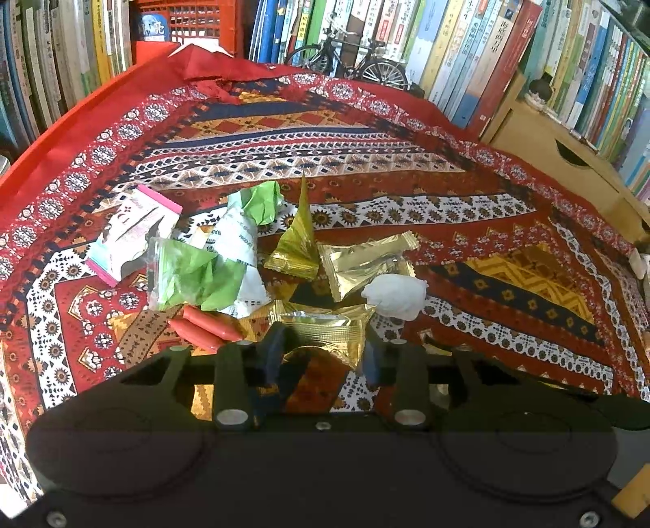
**what depth is the spot at (x=335, y=368) at
[centimeters]**
The spot at (x=335, y=368) appears at a camera distance of 18.9 cm.

**Where in the image do you see the patterned cloth, and how far from the camera (in centimeters)?**
(x=466, y=210), 29.3 cm

**Relative to the camera, is the spot at (x=402, y=142) nearer than the gold foil wrapper at (x=325, y=329)? Reply YES or NO.**
NO

**Where in the image do you see a pink-edged packet, and how far from the camera (in centimeters)?**
(x=130, y=232), 18.7 cm

